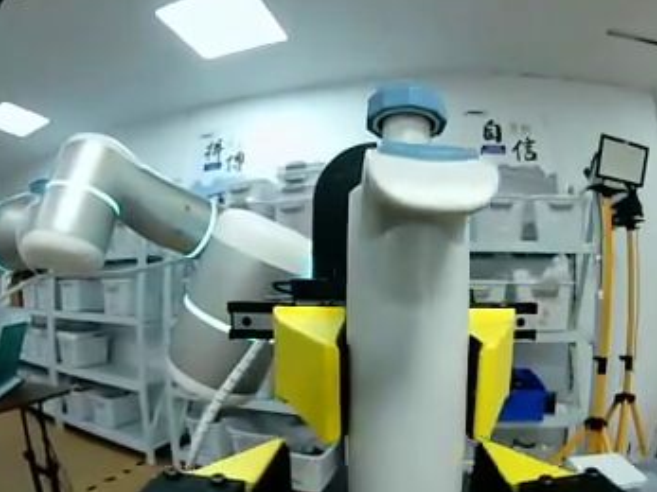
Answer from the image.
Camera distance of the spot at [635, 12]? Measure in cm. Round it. 139
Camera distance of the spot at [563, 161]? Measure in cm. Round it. 218
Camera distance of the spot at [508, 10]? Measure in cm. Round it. 174
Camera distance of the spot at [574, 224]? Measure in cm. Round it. 163
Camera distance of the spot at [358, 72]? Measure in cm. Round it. 260
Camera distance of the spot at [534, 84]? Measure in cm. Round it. 230
